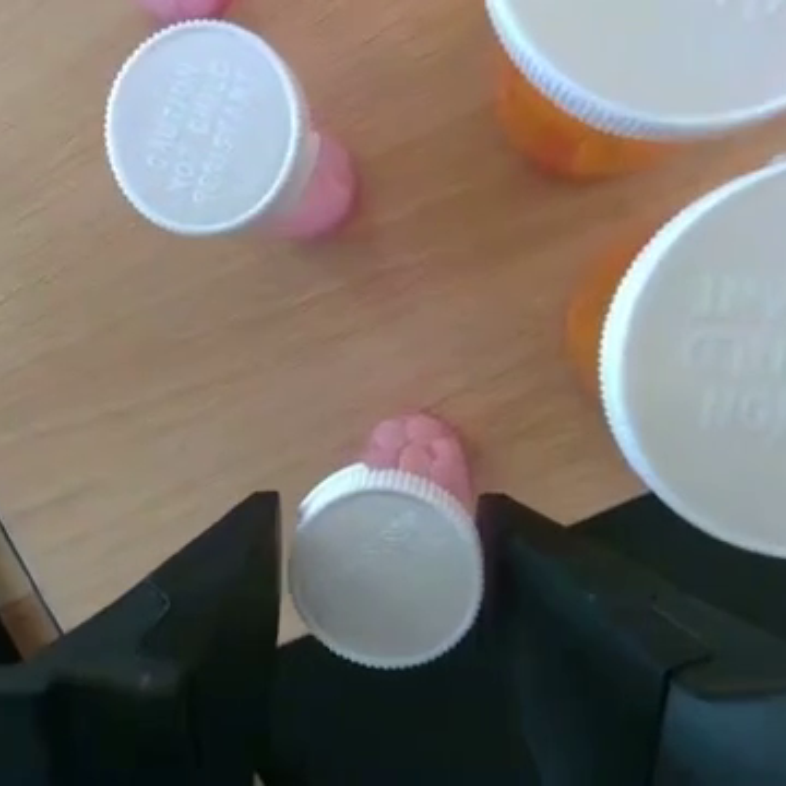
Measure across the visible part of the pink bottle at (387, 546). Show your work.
True size ≈ 2.6 cm
Edge pixels: (289, 569), (477, 526)
Apparent size = √((477 - 289)² + (569 - 526)²) = 193 px
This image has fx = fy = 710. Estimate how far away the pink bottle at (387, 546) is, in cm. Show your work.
Distance = focal length · true size / apparent size = 710 · 2.6 / 193 = 9.6 cm
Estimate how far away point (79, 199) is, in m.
0.161
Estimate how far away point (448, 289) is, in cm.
14.7
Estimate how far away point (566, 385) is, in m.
0.146
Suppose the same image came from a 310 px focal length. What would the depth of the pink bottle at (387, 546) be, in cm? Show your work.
Distance = focal length · true size / apparent size = 310 · 2.6 / 193 = 4.2 cm
